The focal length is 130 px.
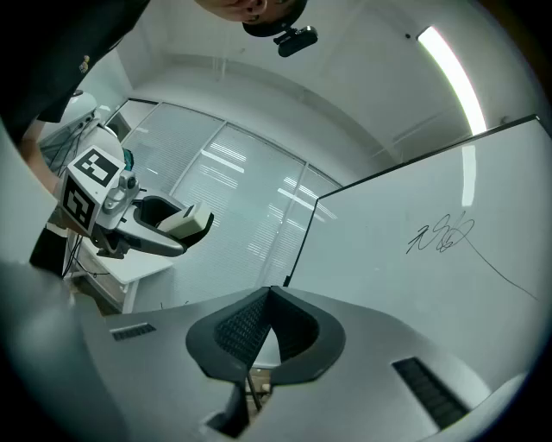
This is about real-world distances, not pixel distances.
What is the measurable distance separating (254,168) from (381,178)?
95.3 centimetres

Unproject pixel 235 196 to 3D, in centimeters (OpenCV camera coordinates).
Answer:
(-32.6, -17.7, 104.6)

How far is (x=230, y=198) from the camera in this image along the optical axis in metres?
1.036

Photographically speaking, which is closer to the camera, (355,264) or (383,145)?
(355,264)

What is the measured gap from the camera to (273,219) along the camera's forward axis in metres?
1.111

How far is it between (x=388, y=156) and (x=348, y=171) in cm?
80.4

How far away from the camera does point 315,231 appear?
29.48 inches

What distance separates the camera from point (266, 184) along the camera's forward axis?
3.697 ft

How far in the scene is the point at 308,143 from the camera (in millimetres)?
1340

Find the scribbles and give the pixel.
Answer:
(442, 234)

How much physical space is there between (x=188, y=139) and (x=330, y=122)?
1.756 meters

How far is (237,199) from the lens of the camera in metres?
1.049

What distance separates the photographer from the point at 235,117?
3.810ft

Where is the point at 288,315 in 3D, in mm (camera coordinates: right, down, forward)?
(9, 65, 74)

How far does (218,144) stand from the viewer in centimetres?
105.0

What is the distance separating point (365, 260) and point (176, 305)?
54.47 inches

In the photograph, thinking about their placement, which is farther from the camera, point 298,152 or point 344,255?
point 298,152

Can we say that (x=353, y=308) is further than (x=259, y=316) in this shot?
No
